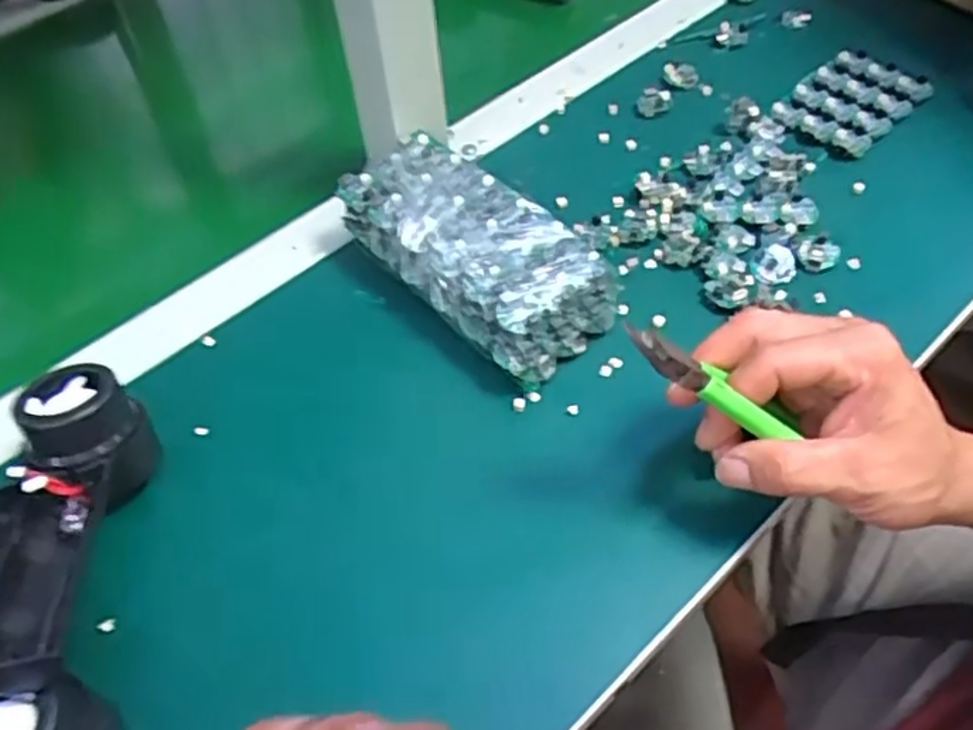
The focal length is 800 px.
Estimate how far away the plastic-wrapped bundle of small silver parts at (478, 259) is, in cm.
47.4
